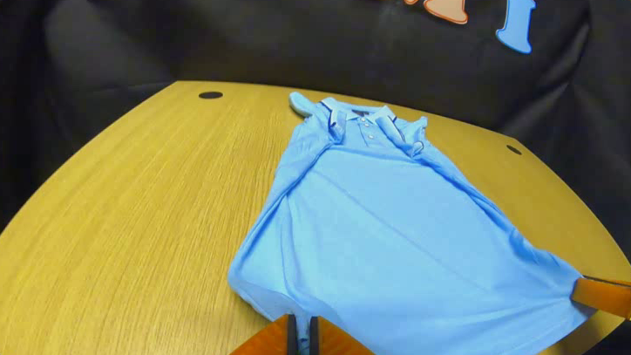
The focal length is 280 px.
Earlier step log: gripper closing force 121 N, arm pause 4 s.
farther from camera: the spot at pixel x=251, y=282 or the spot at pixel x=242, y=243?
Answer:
The spot at pixel x=242, y=243.
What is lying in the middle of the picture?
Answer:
It is a light blue polo shirt.
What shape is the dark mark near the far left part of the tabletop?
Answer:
Oval
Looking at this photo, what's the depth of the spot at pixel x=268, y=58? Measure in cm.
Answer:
Approx. 62.6 centimetres.
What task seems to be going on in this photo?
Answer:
Folding or spreading out clothing
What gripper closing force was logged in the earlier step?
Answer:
The gripper closing force was 121 N.
